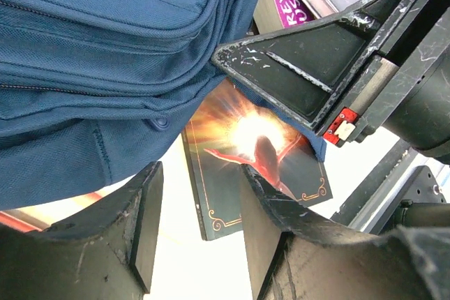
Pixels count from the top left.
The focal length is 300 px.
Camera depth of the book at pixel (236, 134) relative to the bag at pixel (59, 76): farther.
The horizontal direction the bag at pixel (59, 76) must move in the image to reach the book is right.
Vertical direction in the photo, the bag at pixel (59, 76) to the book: down.
